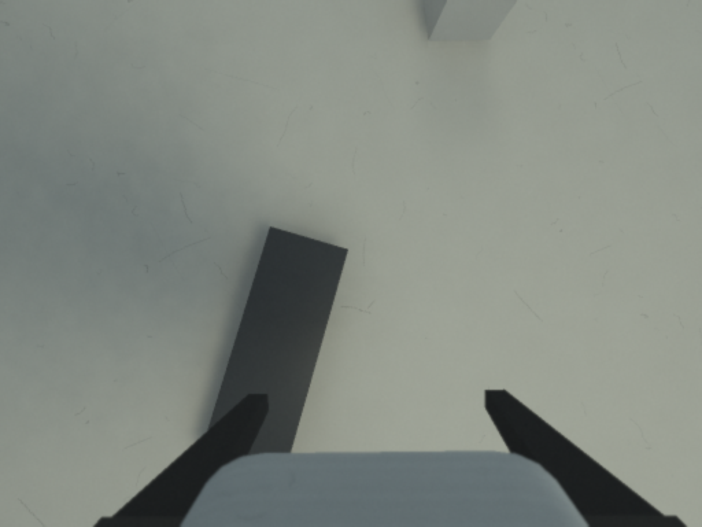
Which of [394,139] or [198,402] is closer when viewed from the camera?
[198,402]

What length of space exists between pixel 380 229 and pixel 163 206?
15.2 centimetres

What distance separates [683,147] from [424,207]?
0.724 ft

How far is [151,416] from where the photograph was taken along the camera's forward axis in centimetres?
26.8

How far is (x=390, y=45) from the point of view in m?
0.30

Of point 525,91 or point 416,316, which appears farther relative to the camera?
point 525,91

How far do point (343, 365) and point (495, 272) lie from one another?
0.13 meters

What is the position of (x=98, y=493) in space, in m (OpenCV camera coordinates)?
(-0.164, 0.148, 0.261)

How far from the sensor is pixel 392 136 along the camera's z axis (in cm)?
30.0

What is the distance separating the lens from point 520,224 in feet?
1.00

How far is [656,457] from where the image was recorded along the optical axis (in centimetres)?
30.1

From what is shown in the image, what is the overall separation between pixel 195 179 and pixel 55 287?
0.12 meters

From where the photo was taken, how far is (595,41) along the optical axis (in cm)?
32.4

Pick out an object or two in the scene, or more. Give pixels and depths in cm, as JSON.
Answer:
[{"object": "block", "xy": [281, 334], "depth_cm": 25.2}]

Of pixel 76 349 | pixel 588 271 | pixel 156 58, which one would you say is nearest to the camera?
pixel 76 349

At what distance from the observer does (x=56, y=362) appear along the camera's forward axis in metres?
0.26

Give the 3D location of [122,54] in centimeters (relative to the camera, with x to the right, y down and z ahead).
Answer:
(-16.1, -14.8, 28.5)

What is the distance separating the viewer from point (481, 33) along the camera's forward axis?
0.30 meters
